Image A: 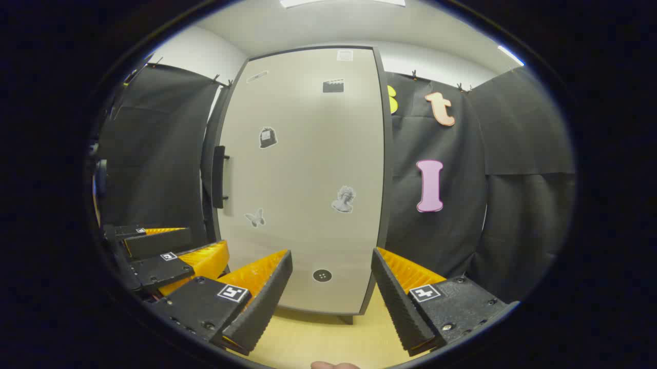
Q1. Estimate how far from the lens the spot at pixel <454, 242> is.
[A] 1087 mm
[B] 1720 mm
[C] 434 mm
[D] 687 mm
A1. D

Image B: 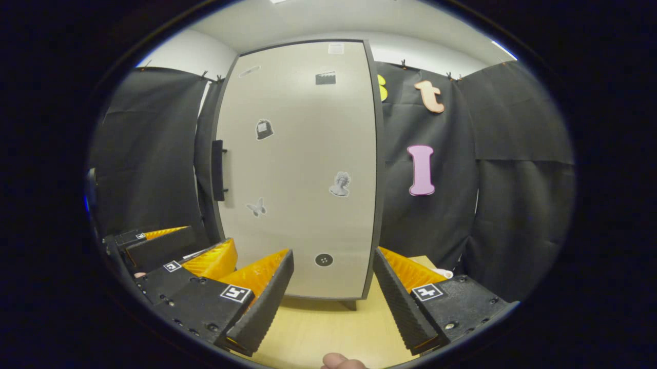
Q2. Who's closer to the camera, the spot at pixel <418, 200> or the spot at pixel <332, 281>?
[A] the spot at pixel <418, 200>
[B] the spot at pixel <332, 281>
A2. B

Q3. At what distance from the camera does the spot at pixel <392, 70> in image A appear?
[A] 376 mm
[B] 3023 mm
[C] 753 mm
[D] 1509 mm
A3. C

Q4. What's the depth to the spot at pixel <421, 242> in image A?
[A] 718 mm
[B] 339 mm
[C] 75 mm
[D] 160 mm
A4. A

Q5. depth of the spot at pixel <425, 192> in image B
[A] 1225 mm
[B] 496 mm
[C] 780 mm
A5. C

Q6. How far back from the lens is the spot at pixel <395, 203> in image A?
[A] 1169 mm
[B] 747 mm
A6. B

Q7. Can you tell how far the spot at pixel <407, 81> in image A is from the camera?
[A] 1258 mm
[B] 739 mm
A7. B

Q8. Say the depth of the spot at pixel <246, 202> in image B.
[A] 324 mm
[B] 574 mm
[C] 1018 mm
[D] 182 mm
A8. A

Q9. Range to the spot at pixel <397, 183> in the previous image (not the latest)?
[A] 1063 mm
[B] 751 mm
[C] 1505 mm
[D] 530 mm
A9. B

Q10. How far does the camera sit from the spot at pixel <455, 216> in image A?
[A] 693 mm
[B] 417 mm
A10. A

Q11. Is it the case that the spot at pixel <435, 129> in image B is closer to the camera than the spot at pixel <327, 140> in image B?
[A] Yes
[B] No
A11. B

